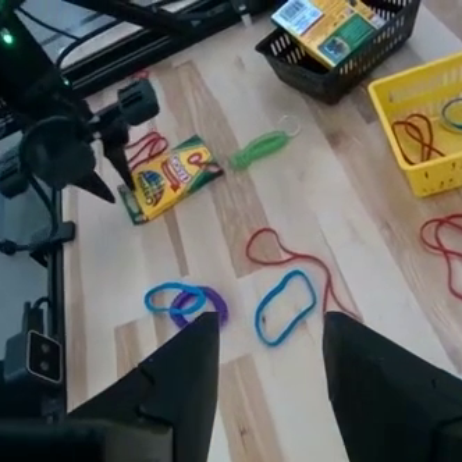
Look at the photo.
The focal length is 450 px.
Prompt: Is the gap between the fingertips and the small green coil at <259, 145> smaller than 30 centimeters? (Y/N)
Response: N

